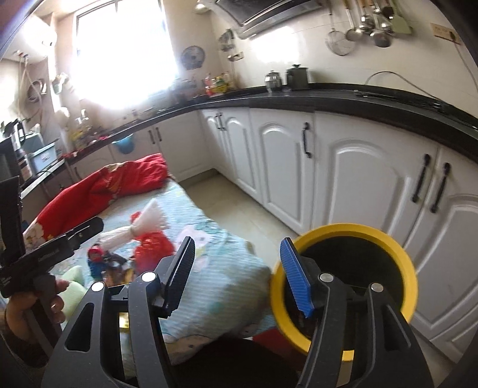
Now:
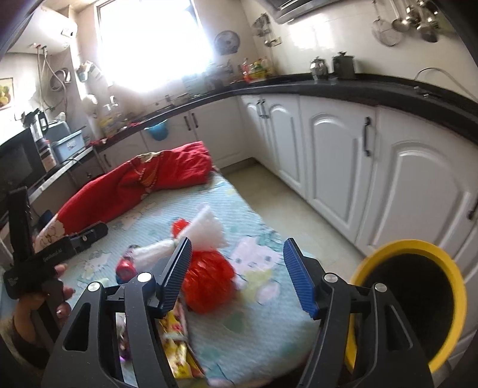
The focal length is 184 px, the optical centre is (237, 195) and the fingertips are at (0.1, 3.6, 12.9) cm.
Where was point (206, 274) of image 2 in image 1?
[151, 247]
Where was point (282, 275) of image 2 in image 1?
[211, 250]
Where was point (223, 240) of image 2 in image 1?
[164, 224]
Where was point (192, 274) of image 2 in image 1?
[142, 247]
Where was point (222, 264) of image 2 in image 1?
[164, 241]
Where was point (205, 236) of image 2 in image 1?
[152, 220]
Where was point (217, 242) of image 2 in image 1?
[159, 225]
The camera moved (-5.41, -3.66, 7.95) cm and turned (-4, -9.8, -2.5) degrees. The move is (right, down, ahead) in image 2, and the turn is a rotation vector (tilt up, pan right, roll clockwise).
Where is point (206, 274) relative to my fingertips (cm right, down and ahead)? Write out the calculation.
Same point in image 1: (151, 247)
Lens distortion: noticeable, but triangulation still works here
Corrected for the turn = (151, 247) rotated by (4, 9.8, 2.5) degrees = (186, 228)
Shift in y = 228 - 274 = -46 px
Pixels from centre = 228 - 195 = 33 px
Depth = (focal length * move down - pixels from centre * move ahead) / shift = (184 * (-3.66) - 33 * 7.95) / (-46) = (-673.44 - 262.35) / (-46) = -935.79 / (-46) = 20.3 cm
Right of the camera ~ -3.7 cm
Down from the camera ~ 9.4 cm
Offset = (right, down, depth) - fingertips = (-3.7, 9.4, 20.3) - (0.1, 3.6, 12.9) = (-3.8, 5.8, 7.4) cm
If I closed now, would that point be between the fingertips? no
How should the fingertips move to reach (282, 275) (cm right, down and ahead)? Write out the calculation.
Same point in image 1: (211, 250)
Lens distortion: too large to triangulate
Depth ~ 22.2 cm
Right of the camera ~ 6.0 cm
Down from the camera ~ 10.5 cm
Offset = (right, down, depth) - fingertips = (6.0, 10.5, 22.2) - (0.1, 3.6, 12.9) = (5.9, 6.9, 9.3) cm
If I closed now, would that point be between the fingertips? no
